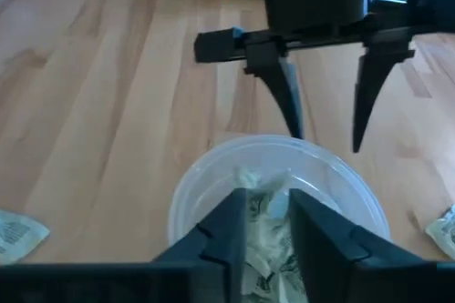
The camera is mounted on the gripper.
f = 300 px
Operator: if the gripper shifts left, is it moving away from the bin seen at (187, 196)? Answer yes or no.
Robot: No
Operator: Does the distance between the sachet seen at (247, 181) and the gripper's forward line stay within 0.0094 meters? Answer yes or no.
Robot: No
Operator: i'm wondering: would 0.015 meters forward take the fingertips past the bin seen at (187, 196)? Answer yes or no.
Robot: No
